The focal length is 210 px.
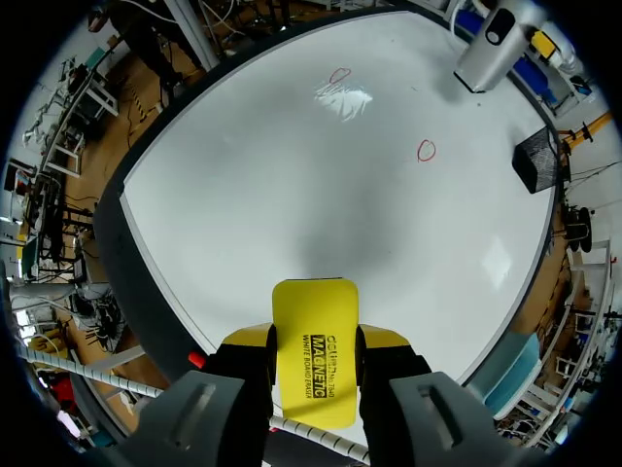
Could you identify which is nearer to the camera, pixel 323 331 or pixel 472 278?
pixel 323 331

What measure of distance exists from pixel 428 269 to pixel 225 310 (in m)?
0.223

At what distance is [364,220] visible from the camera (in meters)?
0.203

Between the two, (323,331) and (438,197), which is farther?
(438,197)

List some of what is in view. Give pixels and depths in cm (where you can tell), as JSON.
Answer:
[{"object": "eraser", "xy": [313, 341], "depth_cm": 9.7}, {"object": "probe", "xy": [488, 50]}]

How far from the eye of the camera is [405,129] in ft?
0.697

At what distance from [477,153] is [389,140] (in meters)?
0.145

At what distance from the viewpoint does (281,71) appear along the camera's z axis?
23.1cm

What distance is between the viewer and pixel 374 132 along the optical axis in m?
0.213

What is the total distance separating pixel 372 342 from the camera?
81 millimetres

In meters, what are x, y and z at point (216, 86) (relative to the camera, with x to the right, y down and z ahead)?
(-0.162, -0.247, 0.235)

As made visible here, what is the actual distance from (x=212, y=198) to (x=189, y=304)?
12.8cm

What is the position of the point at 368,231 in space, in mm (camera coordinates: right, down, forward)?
(53, -7, 202)

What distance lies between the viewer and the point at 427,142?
210 mm

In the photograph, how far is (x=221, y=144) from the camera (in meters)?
0.220

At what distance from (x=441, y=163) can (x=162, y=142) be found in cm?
40.1

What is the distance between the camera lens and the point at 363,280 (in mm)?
197

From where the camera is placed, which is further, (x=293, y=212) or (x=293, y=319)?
(x=293, y=212)
